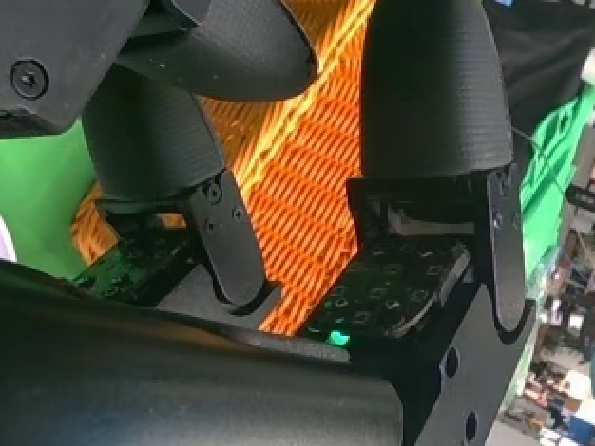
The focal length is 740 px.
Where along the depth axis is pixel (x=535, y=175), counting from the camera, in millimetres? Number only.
1091
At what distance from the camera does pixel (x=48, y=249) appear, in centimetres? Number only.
39.0
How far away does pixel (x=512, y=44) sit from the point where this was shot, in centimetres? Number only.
112.7
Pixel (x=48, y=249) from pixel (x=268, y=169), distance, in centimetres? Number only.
19.9
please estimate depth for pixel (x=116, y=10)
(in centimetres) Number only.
8.7
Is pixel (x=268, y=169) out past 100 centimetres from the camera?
no
